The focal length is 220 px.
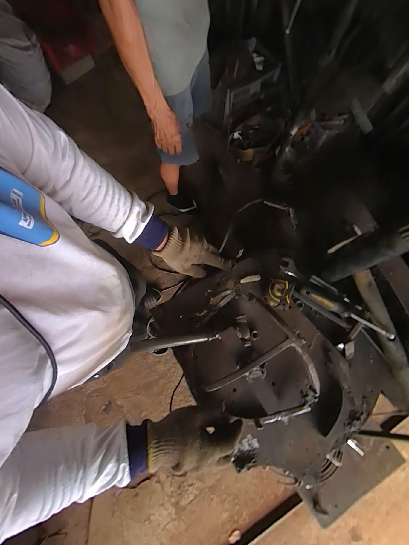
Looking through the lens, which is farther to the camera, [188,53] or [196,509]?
[196,509]

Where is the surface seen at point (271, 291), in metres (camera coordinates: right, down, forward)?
(0.137, 0.043, 0.472)

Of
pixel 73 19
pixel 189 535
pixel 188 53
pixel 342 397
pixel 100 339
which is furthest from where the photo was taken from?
pixel 73 19

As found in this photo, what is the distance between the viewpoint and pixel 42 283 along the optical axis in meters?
0.227

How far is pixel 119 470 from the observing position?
11.40 inches

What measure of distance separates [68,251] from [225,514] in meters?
1.404

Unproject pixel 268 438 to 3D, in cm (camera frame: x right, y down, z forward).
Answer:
(11.5, 31.1, 40.2)

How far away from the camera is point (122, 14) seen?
465 millimetres

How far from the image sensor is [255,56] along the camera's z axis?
141.6 centimetres

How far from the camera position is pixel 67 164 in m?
0.310

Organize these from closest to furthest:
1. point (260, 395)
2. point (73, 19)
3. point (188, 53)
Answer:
point (260, 395) < point (188, 53) < point (73, 19)

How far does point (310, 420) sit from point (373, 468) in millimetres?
464

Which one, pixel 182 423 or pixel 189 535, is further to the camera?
pixel 189 535

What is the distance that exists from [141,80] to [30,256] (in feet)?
1.888

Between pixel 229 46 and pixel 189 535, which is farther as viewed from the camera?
pixel 229 46

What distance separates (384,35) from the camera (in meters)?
1.262

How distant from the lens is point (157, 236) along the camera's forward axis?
41.6 cm

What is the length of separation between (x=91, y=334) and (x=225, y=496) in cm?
126.3

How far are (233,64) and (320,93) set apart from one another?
52.8 centimetres

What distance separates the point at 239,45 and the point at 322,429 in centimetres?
189.9

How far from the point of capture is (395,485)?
1012 millimetres

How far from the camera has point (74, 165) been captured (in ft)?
1.044

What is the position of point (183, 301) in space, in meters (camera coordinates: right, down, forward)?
(-0.048, 0.066, 0.477)
